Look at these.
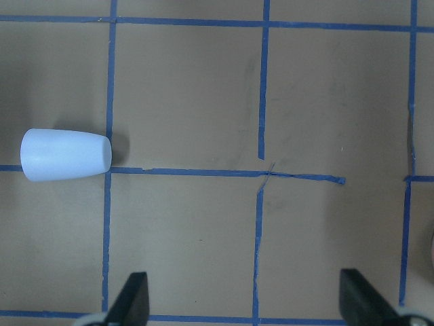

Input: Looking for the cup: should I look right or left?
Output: left
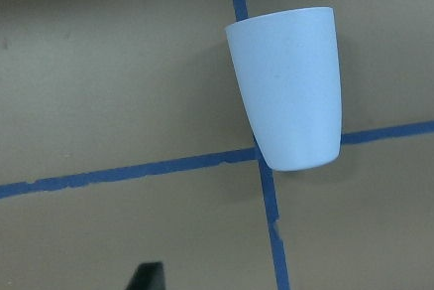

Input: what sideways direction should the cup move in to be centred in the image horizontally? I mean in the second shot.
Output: left
